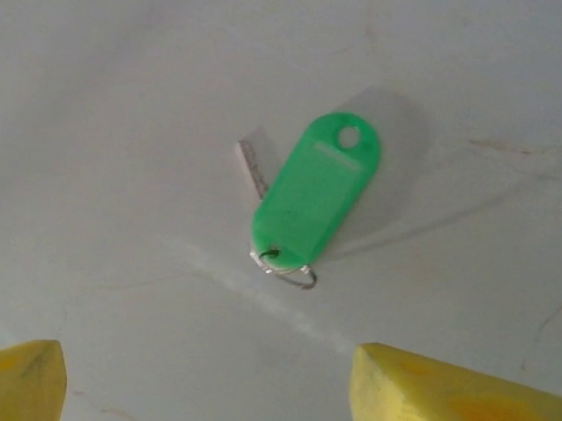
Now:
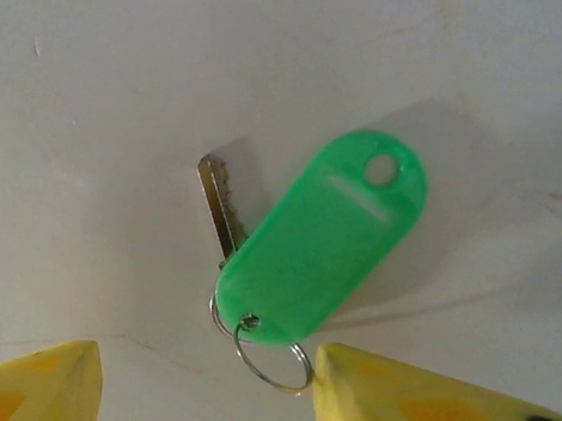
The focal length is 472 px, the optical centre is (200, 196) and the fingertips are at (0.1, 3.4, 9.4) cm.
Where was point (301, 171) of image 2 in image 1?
[296, 144]
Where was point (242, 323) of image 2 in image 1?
[268, 254]
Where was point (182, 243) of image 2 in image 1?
[230, 202]
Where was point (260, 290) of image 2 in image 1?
[278, 227]
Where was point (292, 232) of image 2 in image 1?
[294, 183]
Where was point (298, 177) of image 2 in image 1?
[294, 148]
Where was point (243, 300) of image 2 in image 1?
[268, 236]
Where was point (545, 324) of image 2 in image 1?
[495, 241]
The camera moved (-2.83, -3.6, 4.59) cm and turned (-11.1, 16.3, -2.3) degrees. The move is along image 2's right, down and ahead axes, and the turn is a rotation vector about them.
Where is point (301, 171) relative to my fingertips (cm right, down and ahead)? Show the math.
Same point in image 1: (296, 144)
Lens distortion: small
With the camera's turn undone = (296, 144) rotated by (11.1, -16.3, 2.3) degrees = (165, 51)
Shift in x = 165 − 301 = -136 px
Pixels from centre = 165 − 200 = -35 px
Depth = (focal length × move right − pixels from centre × move ahead) ÷ shift = (472 × (-2.83) − (-35) × 4.59) ÷ (-136) = (-1335.76 − (-160.65)) ÷ (-136) = -1175.11 ÷ (-136) = 8.6 cm
Right of the camera = (x − centre x) × depth ÷ focal length = (301 − 200) × 8.6 ÷ 472 = 1.8 cm
Down from the camera = (y − centre y) × depth ÷ focal length = (171 − 196) × 8.6 ÷ 472 = -0.5 cm
From the fingertips = (right, down, depth) − fingertips = (1.8, -0.5, 8.6) − (0.1, 3.4, 9.4) = (1.7, -3.9, -0.8) cm
Between the fingers? no
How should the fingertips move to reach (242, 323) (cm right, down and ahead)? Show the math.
Same point in image 1: (268, 254)
Lens distortion: small
With the camera's turn undone = (268, 254) rotated by (11.1, -16.3, 2.3) degrees = (132, 162)
Shift in y = 162 − 323 = -161 px
Pixels from centre = 162 − 196 = -34 px
Depth = (focal length × move down − pixels from centre × move ahead) ÷ shift = (472 × (-3.6) − (-34) × 4.59) ÷ (-161) = (-1699.2 − (-156.06)) ÷ (-161) = -1543.14 ÷ (-161) = 9.6 cm
Right of the camera = (x − centre x) × depth ÷ focal length = (242 − 200) × 9.6 ÷ 472 = 0.9 cm
Down from the camera = (y − centre y) × depth ÷ focal length = (323 − 196) × 9.6 ÷ 472 = 2.6 cm
From the fingertips = (right, down, depth) − fingertips = (0.9, 2.6, 9.6) − (0.1, 3.4, 9.4) = (0.8, -0.8, 0.2) cm
Between the fingers? maybe
